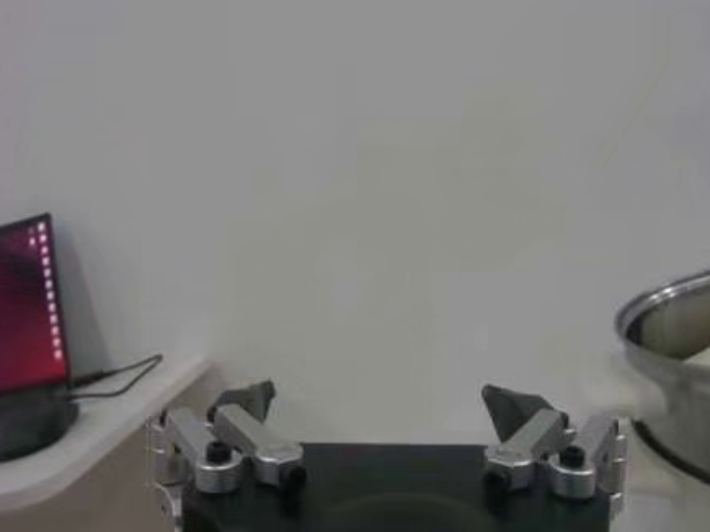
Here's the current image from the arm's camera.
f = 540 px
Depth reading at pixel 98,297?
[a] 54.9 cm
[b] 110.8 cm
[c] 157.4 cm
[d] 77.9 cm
d
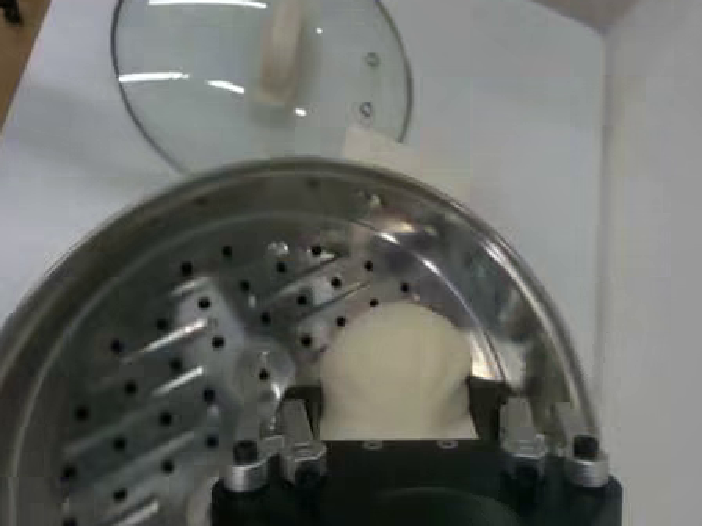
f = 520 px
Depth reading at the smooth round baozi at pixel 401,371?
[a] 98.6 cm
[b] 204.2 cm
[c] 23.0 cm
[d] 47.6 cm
c
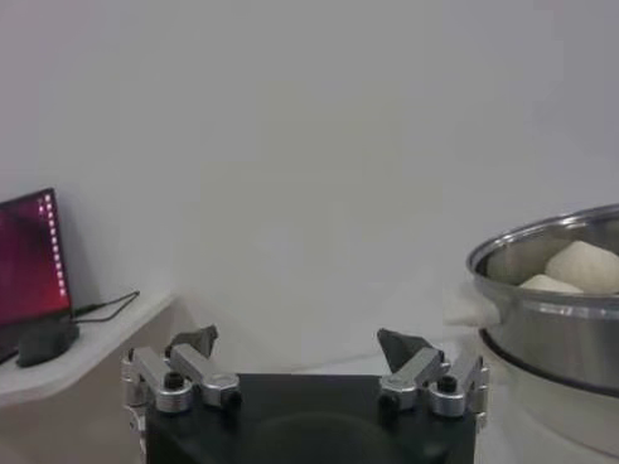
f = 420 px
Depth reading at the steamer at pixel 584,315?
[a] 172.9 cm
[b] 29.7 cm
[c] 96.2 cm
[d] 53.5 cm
b
